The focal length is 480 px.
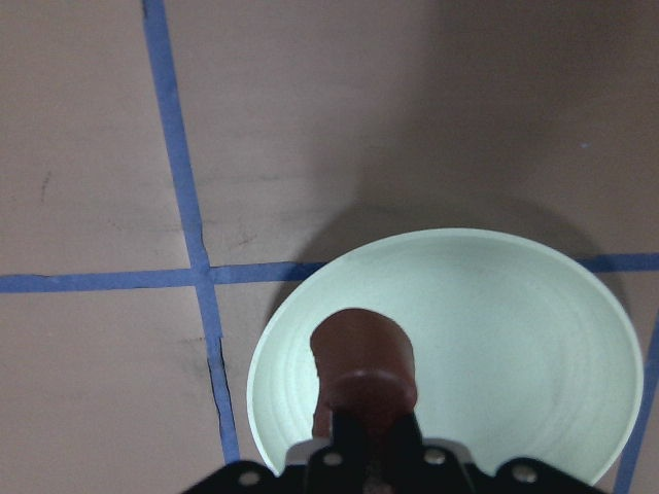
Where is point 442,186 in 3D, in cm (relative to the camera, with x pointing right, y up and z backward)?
(5.1, 2.8, -22.3)

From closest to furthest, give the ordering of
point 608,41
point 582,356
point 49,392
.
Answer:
1. point 608,41
2. point 582,356
3. point 49,392

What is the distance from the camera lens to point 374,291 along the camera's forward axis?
0.788 feet

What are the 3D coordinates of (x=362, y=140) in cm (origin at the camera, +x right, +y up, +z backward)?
(1.3, 4.8, -21.6)

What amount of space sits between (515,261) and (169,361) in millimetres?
192

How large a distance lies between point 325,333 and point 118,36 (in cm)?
15.5

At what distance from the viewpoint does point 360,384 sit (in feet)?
0.46

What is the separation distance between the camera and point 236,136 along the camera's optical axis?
218mm

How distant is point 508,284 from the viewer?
23.5 centimetres

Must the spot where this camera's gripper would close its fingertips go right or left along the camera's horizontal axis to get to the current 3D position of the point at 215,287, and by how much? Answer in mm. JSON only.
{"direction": "left", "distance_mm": 74}

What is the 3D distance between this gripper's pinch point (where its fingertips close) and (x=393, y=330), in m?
0.03

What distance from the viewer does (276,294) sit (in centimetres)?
24.9

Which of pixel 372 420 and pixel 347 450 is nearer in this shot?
pixel 347 450

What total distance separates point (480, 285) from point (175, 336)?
164 mm

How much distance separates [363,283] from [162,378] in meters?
0.13

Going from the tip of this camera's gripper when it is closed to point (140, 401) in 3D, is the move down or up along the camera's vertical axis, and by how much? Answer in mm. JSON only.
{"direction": "down", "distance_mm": 33}

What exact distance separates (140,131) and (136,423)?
0.579 ft

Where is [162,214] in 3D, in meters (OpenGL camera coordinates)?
(-0.085, 0.016, -0.234)

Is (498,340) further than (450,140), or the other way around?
(498,340)

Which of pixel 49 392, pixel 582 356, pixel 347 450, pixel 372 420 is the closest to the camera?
pixel 347 450

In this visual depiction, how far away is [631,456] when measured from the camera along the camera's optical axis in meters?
0.28

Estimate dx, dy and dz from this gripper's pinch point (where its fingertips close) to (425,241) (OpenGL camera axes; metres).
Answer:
(0.029, 0.061, -0.050)

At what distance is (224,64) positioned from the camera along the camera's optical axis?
0.676ft

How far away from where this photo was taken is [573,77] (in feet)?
0.67

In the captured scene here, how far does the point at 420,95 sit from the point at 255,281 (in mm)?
121

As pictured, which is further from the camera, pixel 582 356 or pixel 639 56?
pixel 582 356

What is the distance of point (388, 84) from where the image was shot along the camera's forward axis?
20.7cm
